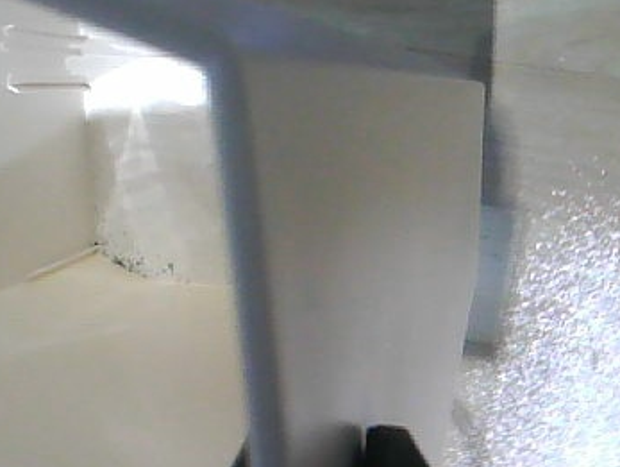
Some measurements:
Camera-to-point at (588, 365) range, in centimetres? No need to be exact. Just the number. 75
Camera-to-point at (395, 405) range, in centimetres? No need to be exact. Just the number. 18
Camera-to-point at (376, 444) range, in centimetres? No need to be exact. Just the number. 11
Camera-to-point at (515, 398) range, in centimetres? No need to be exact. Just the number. 77
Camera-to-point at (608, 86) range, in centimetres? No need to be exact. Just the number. 76
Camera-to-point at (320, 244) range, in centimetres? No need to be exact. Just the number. 11
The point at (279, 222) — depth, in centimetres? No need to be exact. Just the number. 9
